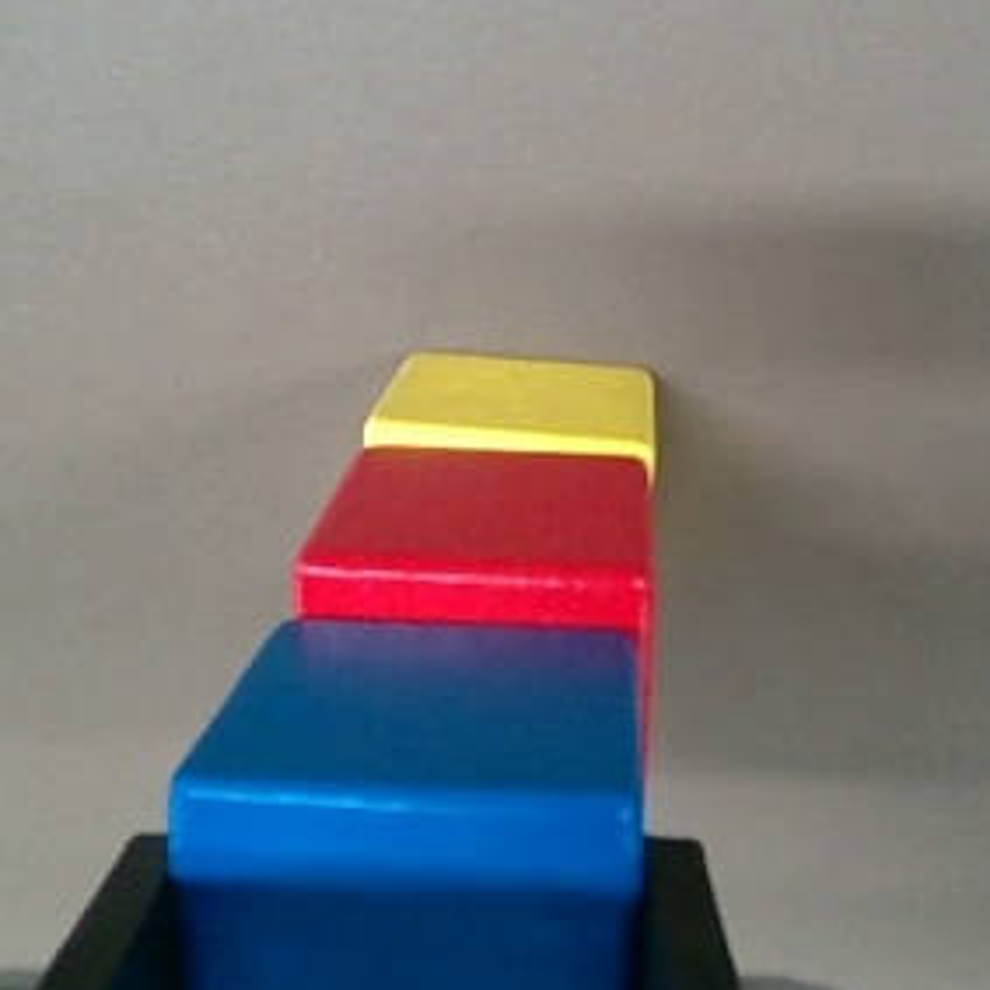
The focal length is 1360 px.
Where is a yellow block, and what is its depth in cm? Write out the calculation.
Pixel: (453, 400)
Endpoints: (386, 395), (657, 422)
Span in pixels = √((657 − 386)² + (422 − 395)²) = 272 px
True span ≈ 4.8 cm
Depth = focal length × true span ÷ span in pixels = 1360 × 4.8 ÷ 272 = 24.0 cm
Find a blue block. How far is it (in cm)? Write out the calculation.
Pixel: (407, 809)
Endpoints: (183, 904), (634, 919)
Span in pixels = √((634 − 183)² + (919 − 904)²) = 451 px
True span ≈ 4.5 cm
Depth = focal length × true span ÷ span in pixels = 1360 × 4.5 ÷ 451 = 13.6 cm
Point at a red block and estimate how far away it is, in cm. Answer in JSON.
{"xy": [428, 536], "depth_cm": 18.5}
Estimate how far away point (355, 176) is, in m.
0.261
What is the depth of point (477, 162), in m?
0.258
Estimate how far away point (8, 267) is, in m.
0.272
